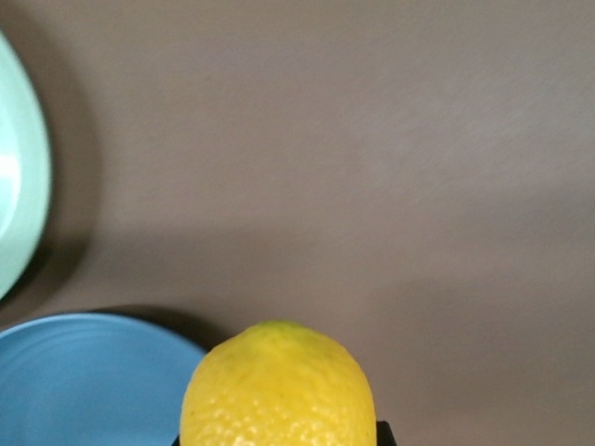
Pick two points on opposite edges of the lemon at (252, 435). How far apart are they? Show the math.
Physical span ≈ 5.2 cm
Edges: (180, 435), (375, 435)
Apparent span = 375 - 180 = 195 px
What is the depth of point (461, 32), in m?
0.233
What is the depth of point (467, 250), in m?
0.254
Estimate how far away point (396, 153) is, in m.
0.243
